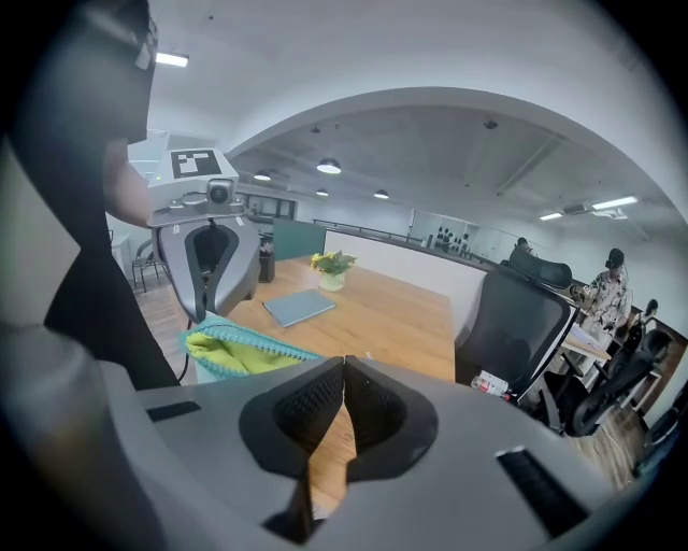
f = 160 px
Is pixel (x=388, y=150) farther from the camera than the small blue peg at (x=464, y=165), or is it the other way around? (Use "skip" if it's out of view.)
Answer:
skip
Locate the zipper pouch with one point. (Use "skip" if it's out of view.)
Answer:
(x=239, y=350)
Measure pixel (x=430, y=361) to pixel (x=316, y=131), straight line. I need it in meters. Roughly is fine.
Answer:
4.3 m
